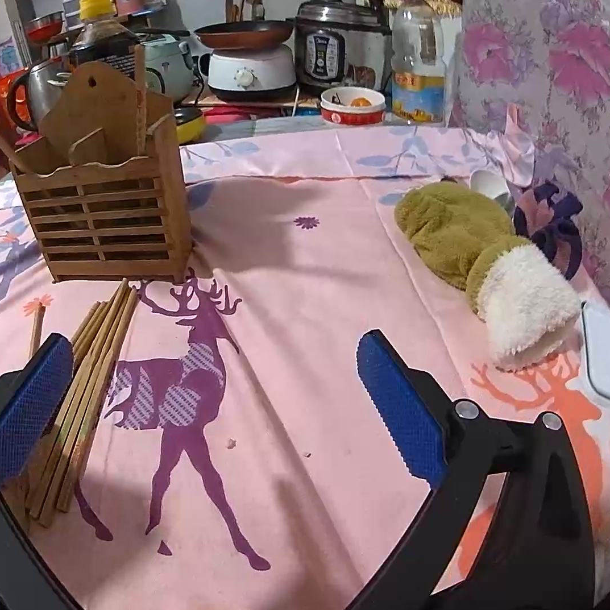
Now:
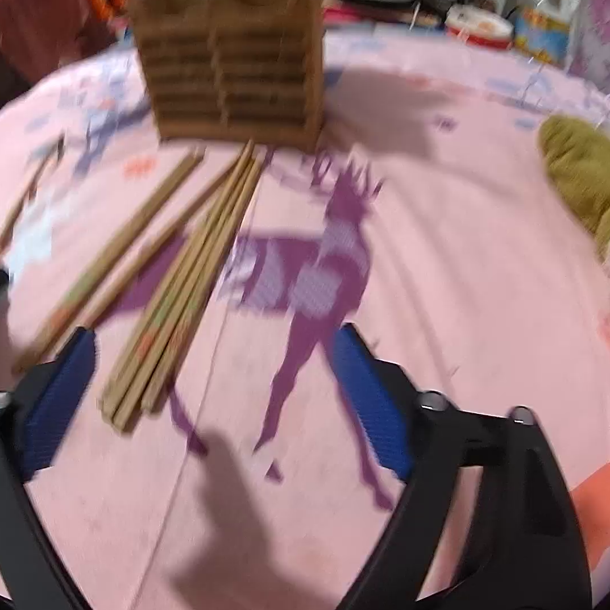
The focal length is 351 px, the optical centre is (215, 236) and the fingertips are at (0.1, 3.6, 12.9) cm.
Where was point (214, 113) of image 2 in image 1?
[92, 254]
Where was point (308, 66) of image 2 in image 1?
[162, 207]
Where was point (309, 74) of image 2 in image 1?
[164, 214]
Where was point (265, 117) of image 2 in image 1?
[136, 254]
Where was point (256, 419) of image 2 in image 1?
[143, 510]
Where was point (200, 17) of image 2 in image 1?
[67, 175]
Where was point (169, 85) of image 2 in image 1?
[52, 231]
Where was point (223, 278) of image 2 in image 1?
[108, 401]
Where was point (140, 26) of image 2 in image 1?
[21, 179]
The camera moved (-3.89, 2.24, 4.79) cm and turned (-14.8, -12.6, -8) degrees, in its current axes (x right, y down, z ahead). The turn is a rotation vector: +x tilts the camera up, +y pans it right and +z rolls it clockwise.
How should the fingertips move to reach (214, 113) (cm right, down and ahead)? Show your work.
Match in image 1: (92, 254)
Lens distortion: too large to triangulate
Estimated depth ~ 27.5 cm
Right of the camera ~ -0.1 cm
Down from the camera ~ -10.0 cm
From the fingertips = (right, down, depth) - fingertips = (-0.1, -10.0, 27.5) - (0.1, 3.6, 12.9) = (-0.2, -13.6, 14.6) cm
Between the fingers? no
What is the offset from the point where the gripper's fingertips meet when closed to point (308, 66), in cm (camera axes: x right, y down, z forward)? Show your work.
Match in image 1: (162, 207)
Lens distortion: too large to triangulate
Estimated depth ~ 21.7 cm
Right of the camera ~ 6.5 cm
Down from the camera ~ -11.8 cm
From the fingertips = (right, down, depth) - fingertips = (6.5, -11.8, 21.7) - (0.1, 3.6, 12.9) = (6.4, -15.4, 8.8) cm
Between the fingers? no
